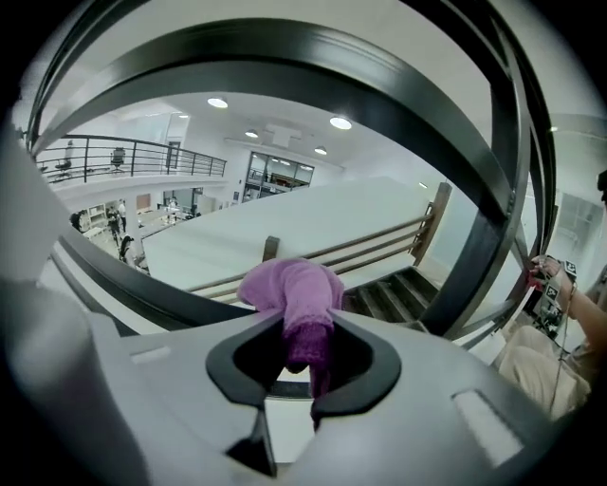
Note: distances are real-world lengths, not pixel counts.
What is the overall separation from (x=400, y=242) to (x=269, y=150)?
284.92 inches

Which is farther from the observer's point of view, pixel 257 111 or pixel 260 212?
pixel 257 111

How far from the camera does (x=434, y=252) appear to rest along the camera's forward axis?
2865 mm

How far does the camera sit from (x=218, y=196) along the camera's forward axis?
6954 mm

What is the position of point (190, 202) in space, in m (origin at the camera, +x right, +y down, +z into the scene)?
(-7.000, -2.073, 7.016)

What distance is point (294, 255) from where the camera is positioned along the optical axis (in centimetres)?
167.3

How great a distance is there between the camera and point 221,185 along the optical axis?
6.524 m

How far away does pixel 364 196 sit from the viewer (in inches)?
59.27

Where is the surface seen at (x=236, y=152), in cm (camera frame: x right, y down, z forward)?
(-368.2, -442.5, 636.0)

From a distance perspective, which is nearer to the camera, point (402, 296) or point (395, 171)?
point (402, 296)

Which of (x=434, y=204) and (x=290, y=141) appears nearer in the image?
(x=434, y=204)

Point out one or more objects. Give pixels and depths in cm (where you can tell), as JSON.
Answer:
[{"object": "staircase", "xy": [389, 299], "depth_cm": 145.3}, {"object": "railed balcony", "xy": [123, 152]}]

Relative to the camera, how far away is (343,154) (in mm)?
5928

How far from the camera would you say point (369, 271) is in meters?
1.747

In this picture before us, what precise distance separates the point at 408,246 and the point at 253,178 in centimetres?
771.2

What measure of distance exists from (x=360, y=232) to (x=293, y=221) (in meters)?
0.787

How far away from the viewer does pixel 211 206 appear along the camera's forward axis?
22.881 feet

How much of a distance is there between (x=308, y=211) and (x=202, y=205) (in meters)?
7.924
